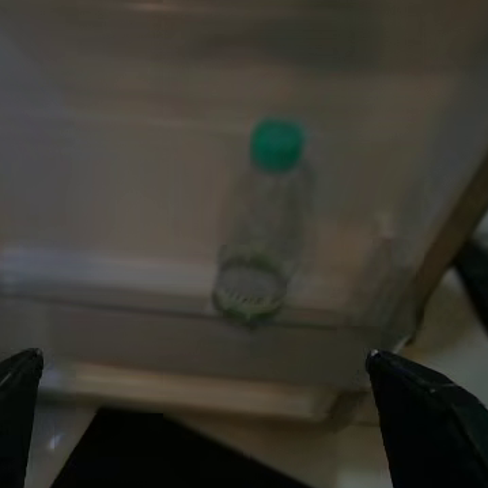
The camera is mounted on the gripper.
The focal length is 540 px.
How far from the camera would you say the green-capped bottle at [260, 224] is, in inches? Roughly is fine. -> 15 inches.
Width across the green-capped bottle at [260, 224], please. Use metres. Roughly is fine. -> 0.06 metres.
